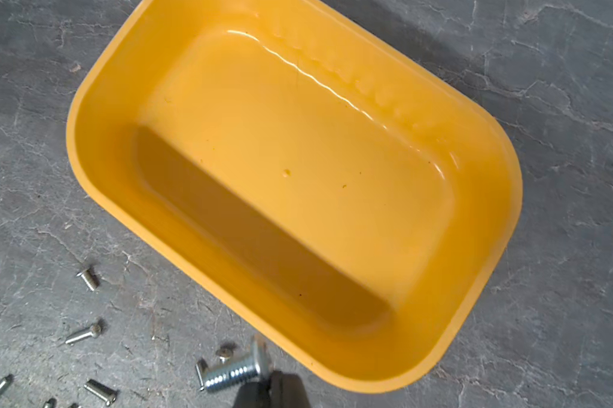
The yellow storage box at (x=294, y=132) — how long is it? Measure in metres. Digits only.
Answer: 0.25
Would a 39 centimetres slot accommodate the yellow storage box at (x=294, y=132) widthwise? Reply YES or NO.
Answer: YES
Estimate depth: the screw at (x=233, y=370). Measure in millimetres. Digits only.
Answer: 259
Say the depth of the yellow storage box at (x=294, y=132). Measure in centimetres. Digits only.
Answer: 29
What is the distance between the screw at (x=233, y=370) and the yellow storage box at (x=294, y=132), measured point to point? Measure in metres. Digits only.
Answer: 0.16
